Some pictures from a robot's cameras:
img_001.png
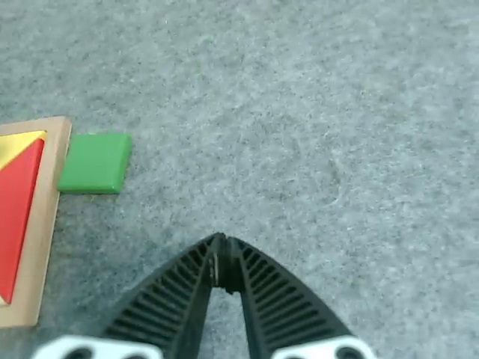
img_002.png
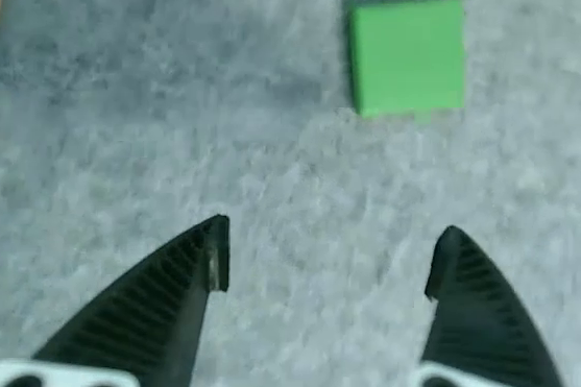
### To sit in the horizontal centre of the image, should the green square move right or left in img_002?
left

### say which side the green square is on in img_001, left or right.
left

